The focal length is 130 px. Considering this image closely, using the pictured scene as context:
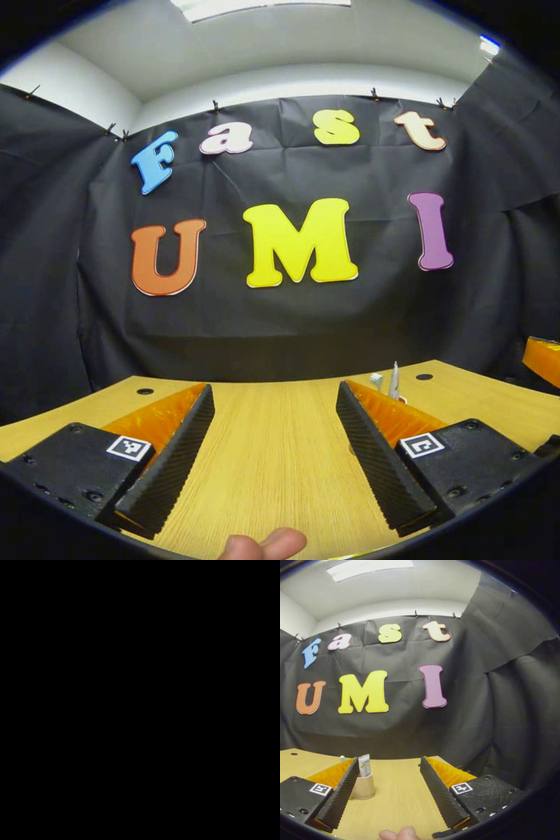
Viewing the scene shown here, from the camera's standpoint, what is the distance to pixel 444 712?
2.320 feet

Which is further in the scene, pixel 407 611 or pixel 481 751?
pixel 407 611

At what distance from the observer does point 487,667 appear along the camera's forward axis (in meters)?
0.755

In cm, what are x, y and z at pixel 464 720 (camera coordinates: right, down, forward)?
(27.0, 13.4, 70.4)

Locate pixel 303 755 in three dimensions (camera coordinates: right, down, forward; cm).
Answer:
(-72.9, 42.4, 46.3)

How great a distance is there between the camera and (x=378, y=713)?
0.683 m

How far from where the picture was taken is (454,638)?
0.852 metres

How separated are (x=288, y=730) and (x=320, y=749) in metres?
0.457

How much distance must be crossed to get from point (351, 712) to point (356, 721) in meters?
0.078

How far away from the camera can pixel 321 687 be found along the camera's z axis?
0.706m

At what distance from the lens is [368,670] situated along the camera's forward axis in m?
0.766

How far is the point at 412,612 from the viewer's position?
3.571 feet

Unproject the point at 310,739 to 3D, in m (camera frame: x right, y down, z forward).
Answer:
(-0.748, 0.324, 0.585)

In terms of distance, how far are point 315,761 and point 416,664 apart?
36.64 inches

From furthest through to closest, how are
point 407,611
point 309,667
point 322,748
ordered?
point 407,611
point 309,667
point 322,748

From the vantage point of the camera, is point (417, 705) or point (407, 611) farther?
point (407, 611)

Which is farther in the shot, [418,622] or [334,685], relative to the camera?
[418,622]

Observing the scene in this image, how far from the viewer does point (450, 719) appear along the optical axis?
0.703 m

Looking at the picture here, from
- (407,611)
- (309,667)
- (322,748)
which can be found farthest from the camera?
(407,611)

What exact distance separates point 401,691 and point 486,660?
0.652 metres

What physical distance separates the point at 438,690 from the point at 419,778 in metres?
0.523

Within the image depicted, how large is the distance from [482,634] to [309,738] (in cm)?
156.6

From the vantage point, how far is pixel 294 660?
773 mm
